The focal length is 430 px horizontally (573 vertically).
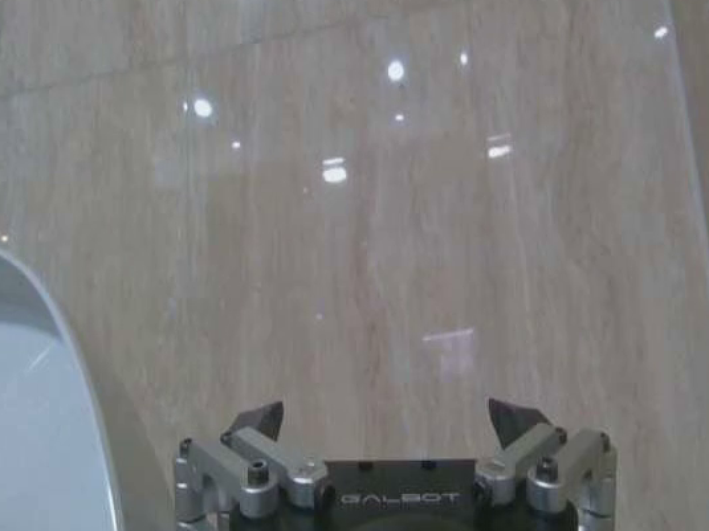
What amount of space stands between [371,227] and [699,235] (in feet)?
0.858

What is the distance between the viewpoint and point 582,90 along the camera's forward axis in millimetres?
361

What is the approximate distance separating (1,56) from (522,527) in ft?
2.044

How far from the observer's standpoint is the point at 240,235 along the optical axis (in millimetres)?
405

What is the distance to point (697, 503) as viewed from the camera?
307 millimetres

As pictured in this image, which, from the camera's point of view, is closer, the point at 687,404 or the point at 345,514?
the point at 345,514

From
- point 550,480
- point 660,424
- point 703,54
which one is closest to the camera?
point 550,480

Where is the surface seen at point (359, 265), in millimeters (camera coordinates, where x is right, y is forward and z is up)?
(5, 372, 0)

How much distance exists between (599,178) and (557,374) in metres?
0.127

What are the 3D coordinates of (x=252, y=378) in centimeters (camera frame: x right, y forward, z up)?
(-9.5, 40.2, -7.9)

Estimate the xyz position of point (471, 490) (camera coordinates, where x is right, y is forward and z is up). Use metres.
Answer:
(0.035, 0.125, -0.050)

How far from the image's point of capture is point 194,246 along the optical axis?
1.395ft

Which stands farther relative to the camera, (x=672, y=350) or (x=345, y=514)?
(x=672, y=350)

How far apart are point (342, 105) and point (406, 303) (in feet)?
0.495

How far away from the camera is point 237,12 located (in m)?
0.435

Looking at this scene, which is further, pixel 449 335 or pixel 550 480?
pixel 449 335

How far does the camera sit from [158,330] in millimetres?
454

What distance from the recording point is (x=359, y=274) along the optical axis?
0.371 metres

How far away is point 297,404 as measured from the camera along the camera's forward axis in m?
0.389

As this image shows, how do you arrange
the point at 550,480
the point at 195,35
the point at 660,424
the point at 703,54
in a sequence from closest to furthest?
the point at 550,480 < the point at 660,424 < the point at 703,54 < the point at 195,35

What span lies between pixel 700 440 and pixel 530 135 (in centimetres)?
22.2

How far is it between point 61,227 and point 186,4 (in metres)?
0.236

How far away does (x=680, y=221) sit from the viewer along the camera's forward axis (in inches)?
13.00
